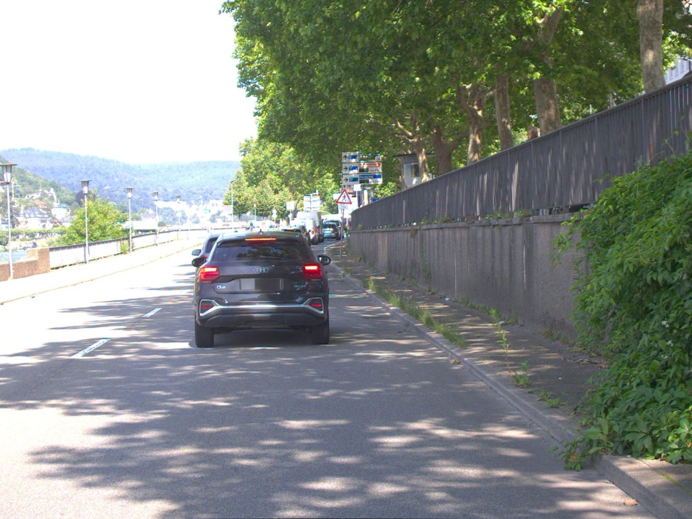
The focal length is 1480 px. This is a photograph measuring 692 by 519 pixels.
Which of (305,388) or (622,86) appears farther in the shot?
(622,86)

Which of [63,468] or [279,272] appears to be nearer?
[63,468]

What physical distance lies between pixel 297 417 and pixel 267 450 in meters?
1.77

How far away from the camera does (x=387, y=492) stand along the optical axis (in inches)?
342

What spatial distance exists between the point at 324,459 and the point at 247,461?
1.69 ft

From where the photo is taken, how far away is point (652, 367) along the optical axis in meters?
10.3

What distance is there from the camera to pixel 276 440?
429 inches

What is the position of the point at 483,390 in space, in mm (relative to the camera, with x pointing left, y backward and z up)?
(-1291, -13896, -1220)

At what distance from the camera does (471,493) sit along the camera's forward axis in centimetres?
860

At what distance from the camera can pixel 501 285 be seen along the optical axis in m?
22.8

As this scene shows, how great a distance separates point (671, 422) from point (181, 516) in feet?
9.60

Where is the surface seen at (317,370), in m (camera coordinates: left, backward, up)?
(0.31, -16.06, -1.20)

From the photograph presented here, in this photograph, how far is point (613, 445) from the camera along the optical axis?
8812 mm

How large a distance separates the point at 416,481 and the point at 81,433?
3.33 metres

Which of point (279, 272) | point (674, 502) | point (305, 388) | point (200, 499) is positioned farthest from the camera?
point (279, 272)

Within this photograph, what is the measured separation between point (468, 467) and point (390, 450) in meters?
0.91

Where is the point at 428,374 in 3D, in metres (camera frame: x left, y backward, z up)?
(-0.86, -15.39, -1.19)

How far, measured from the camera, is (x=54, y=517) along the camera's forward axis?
811 centimetres

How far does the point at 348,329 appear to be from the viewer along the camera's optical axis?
906 inches

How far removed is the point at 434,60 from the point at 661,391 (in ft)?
86.4

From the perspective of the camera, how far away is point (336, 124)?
7140 centimetres

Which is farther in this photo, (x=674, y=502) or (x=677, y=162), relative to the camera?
(x=677, y=162)

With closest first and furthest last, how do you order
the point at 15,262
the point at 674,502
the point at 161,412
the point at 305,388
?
1. the point at 674,502
2. the point at 161,412
3. the point at 305,388
4. the point at 15,262
